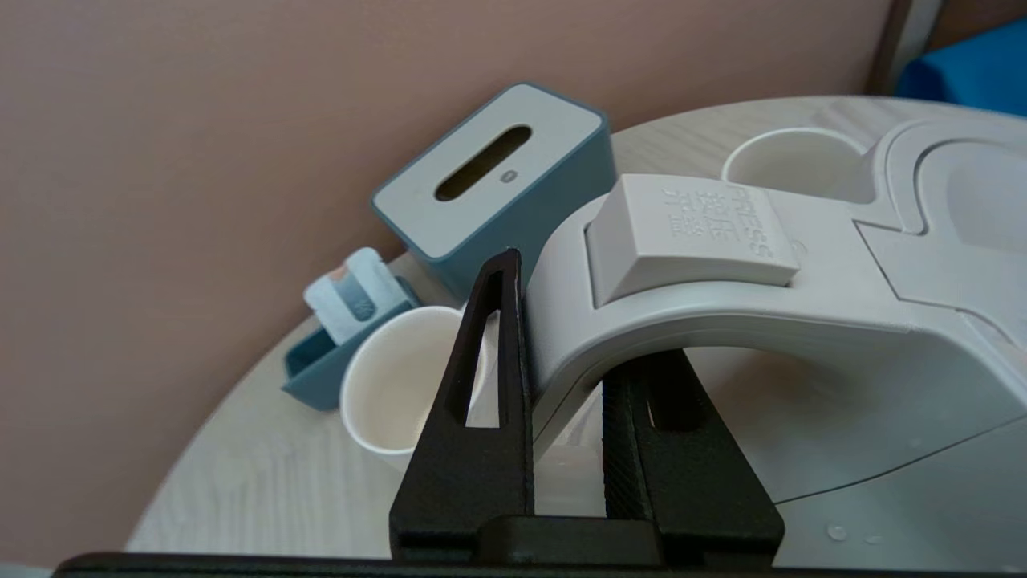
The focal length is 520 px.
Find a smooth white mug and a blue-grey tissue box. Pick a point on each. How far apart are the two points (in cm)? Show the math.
Smooth white mug: at (397, 364), depth ≈ 33.4 cm
Blue-grey tissue box: at (483, 195), depth ≈ 38.7 cm
Gap in the image plane ≈ 12.9 cm
Depth gap = 38.7 - 33.4 = 5.3 cm
Straight-line distance = sqrt(gap in the image plane^2 + depth gap^2) = sqrt(12.9^2 + 5.3^2) = 13.9 cm
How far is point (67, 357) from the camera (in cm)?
42.8
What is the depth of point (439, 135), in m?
0.46
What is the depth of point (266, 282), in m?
0.47
